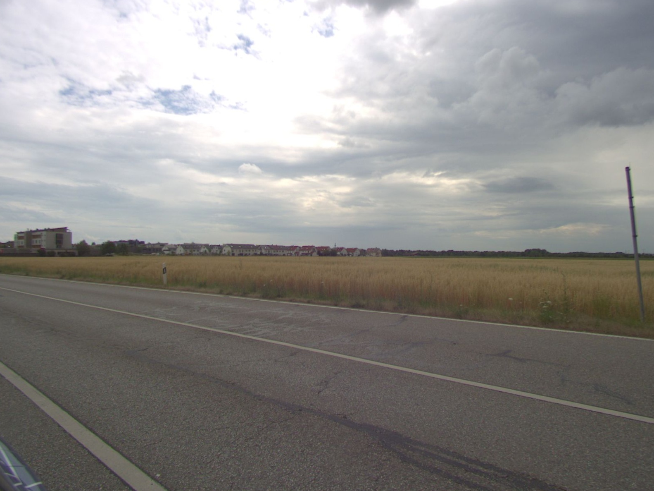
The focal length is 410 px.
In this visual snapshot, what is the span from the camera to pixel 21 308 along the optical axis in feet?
37.4

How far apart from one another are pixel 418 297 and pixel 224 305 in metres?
5.33

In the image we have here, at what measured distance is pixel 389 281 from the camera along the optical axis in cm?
1234

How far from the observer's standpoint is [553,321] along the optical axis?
7.67 m

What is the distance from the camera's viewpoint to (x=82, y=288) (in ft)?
60.6

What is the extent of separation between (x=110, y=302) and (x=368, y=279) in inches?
311

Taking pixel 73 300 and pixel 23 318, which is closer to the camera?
pixel 23 318

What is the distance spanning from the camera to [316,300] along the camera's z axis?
11.5m

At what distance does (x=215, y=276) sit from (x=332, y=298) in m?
7.71

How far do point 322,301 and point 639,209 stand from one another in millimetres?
7339

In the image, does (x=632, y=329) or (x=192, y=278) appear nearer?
(x=632, y=329)

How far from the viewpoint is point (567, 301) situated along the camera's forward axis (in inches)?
344

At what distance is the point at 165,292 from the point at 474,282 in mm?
10879

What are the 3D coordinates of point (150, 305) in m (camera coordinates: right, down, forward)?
(-4.90, 1.62, 11.42)

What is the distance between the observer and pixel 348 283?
13.1 m

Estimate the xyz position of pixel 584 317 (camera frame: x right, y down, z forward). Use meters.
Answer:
(5.01, 1.37, 8.03)

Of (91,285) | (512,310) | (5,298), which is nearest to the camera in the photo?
(512,310)

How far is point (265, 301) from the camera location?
39.3 feet

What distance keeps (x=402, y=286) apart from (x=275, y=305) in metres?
3.64

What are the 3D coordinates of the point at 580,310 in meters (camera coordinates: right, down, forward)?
(5.47, 1.37, 8.89)

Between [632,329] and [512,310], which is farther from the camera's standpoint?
[512,310]

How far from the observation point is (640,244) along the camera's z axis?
309 inches

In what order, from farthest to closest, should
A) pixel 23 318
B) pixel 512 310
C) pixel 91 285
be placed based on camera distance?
pixel 91 285 → pixel 23 318 → pixel 512 310
